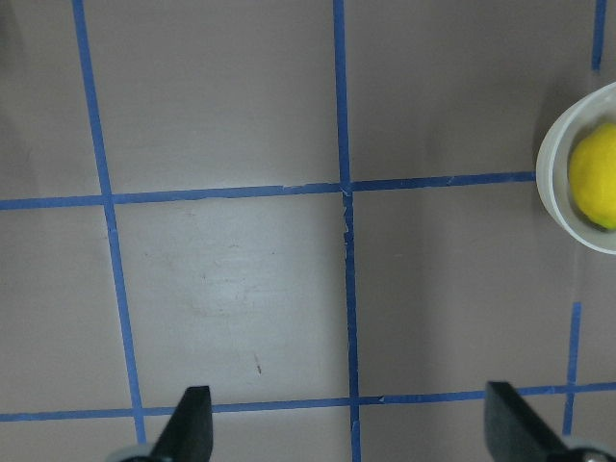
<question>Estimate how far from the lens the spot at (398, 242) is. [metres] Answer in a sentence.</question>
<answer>It's about 0.460 metres away.</answer>
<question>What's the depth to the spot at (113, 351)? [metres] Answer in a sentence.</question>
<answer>The depth is 0.484 metres.</answer>
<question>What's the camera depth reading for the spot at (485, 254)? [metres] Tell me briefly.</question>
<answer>0.463 metres, roughly.</answer>
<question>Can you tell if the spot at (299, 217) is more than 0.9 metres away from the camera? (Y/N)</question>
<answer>N.</answer>
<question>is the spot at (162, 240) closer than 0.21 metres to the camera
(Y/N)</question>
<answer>N.</answer>
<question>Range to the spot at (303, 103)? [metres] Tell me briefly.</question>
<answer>Somewhere near 0.430 metres.</answer>
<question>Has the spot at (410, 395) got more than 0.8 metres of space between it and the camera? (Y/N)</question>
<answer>N.</answer>
